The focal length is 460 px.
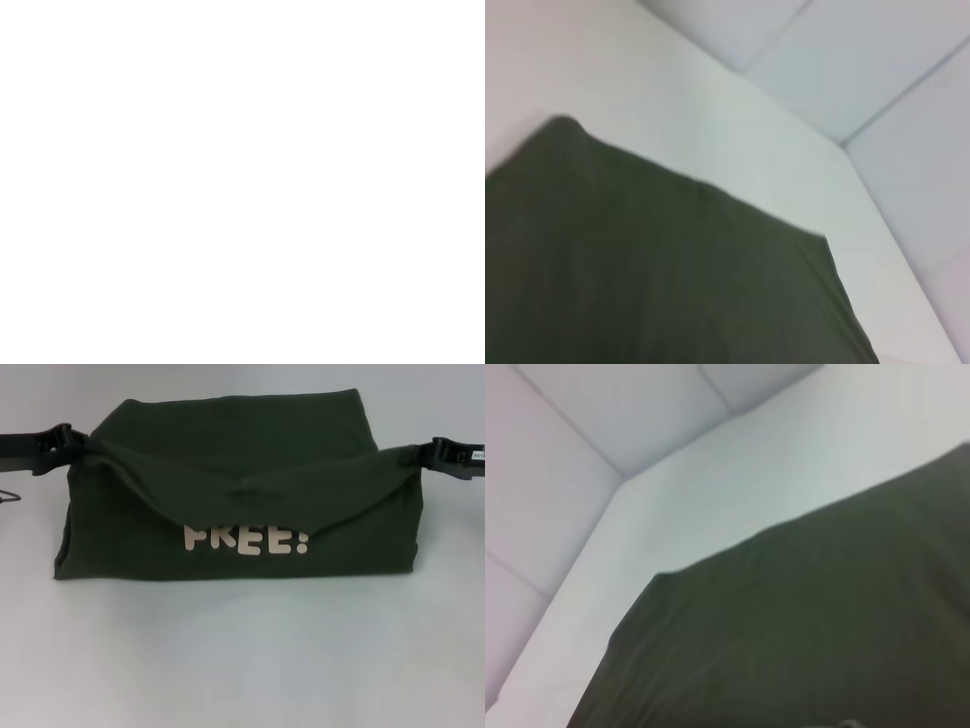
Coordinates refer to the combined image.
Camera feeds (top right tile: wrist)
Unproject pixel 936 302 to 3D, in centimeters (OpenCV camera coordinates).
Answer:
(39.4, 21.7, 85.9)

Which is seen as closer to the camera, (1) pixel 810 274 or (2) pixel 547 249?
(2) pixel 547 249

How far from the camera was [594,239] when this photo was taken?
14.36 inches

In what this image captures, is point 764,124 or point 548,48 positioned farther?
point 764,124

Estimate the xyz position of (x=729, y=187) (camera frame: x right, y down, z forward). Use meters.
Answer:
(0.009, 0.004, 0.581)

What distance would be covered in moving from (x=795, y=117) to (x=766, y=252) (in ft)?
1.683

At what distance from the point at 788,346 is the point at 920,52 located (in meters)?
0.732

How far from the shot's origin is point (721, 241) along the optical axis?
489 millimetres

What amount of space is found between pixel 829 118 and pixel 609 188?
722mm

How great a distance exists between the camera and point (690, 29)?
81.0 cm

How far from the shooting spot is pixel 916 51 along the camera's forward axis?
939 millimetres

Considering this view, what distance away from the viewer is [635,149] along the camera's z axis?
485 millimetres

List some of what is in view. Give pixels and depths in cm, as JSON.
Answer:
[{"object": "shirt", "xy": [652, 274], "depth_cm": 38.7}]

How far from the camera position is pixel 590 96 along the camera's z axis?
48.8 cm

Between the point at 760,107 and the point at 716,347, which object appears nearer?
the point at 716,347

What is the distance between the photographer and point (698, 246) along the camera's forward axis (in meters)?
0.455

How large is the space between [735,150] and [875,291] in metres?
0.303

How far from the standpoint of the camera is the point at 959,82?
0.937m
